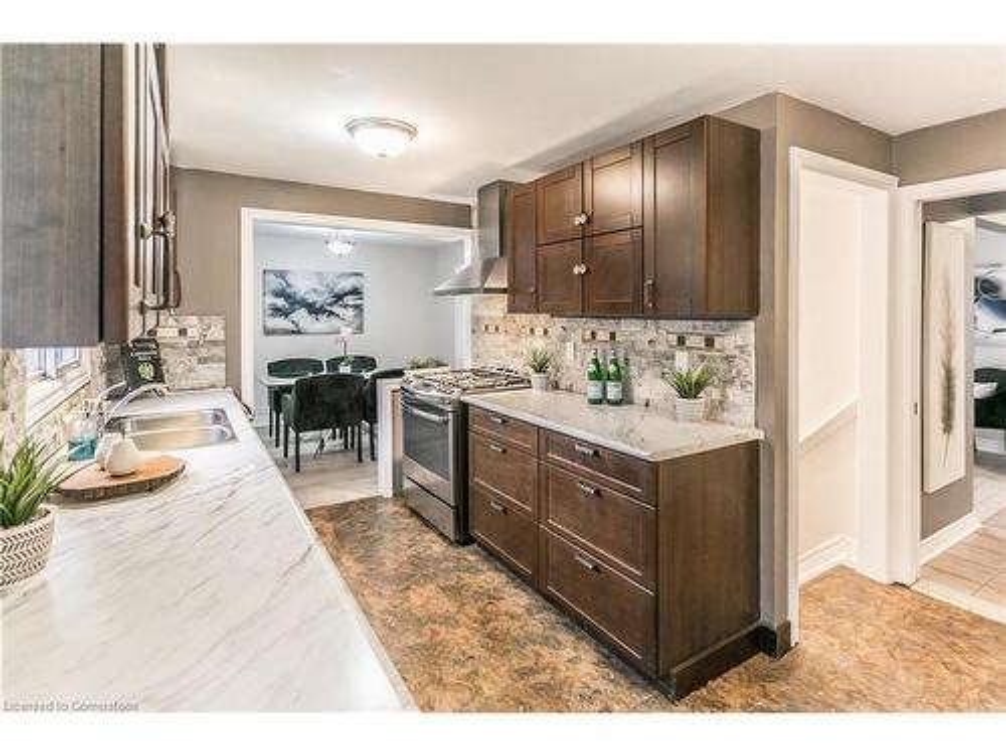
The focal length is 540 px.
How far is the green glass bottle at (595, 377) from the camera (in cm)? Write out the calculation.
Edges: (595, 350), (595, 404)
Physical size ≈ 29.5 cm
Size in the image = 404 − 350 = 54 px
Depth = focal length × physical size ÷ size in the image = 540 × 29.5 ÷ 54 = 295.0 cm
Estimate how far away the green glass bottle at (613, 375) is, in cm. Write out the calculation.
Edges: (615, 352), (615, 405)
Physical size ≈ 28.4 cm
Size in the image = 405 − 352 = 53 px
Depth = focal length × physical size ÷ size in the image = 540 × 28.4 ÷ 53 = 289.4 cm
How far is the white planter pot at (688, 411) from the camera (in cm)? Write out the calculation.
Edges: (674, 409), (706, 409)
Physical size ≈ 14.5 cm
Size in the image = 706 − 674 = 32 px
Depth = focal length × physical size ÷ size in the image = 540 × 14.5 ÷ 32 = 244.7 cm
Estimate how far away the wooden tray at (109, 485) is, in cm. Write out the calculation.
Edges: (52, 490), (185, 467)
Physical size ≈ 37.2 cm
Size in the image = √((185 − 52)² + (490 − 467)²) = 135 px
Depth = focal length × physical size ÷ size in the image = 540 × 37.2 ÷ 135 = 148.8 cm
